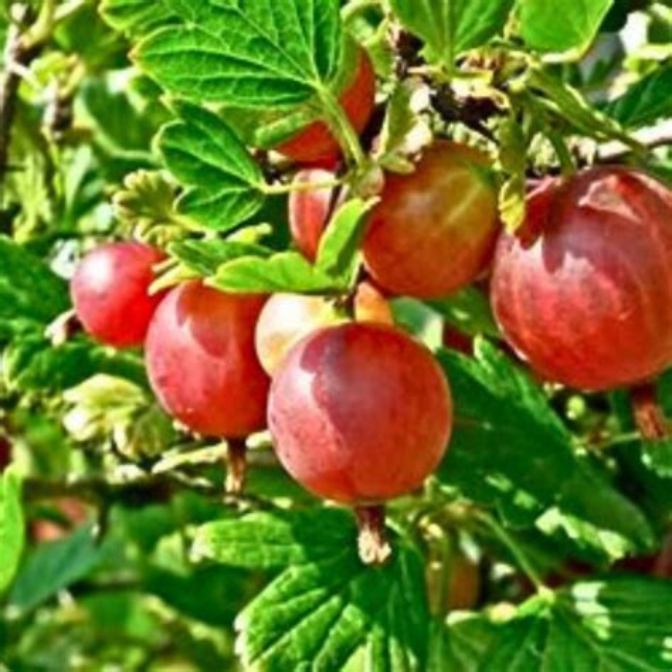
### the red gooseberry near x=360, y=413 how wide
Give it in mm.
Around 17mm, I'd say.

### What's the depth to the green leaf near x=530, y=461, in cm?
Approximately 35.5cm.

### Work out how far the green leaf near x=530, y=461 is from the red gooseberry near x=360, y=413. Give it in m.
Estimated: 0.066m.

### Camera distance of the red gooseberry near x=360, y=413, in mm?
Roughly 292mm.

